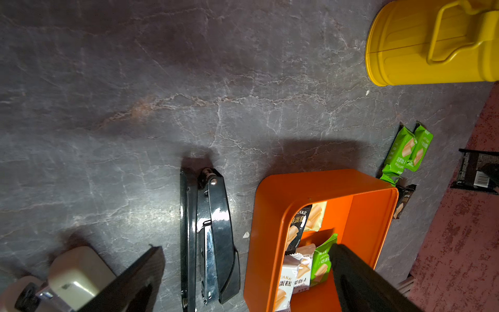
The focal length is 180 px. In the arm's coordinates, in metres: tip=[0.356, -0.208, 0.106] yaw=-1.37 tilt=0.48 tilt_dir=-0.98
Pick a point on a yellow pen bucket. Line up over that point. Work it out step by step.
Yellow pen bucket: pixel (434, 40)
Spot straight below the gripper: (214, 195)
Error right in the image ≈ 0.198 m
Error up in the image ≈ 0.123 m
Image right, in the arm's axes = (cos(yaw), sin(yaw)) = (cos(-1.37), sin(-1.37)) = (0.199, -0.980)
Image up, in the arm's axes = (-sin(yaw), cos(yaw)) = (0.980, 0.199)
Move = error right × image right + error up × image up = 0.198 × (0.199, -0.980) + 0.123 × (0.980, 0.199) = (0.160, -0.170) m
Target = tip + move = (0.356, -0.208) + (0.160, -0.170) = (0.516, -0.378) m
Distance to move = √(0.160² + (-0.170)²) = 0.233 m
Lined up already (within 0.02 m)? 0.233 ≥ 0.02, so no
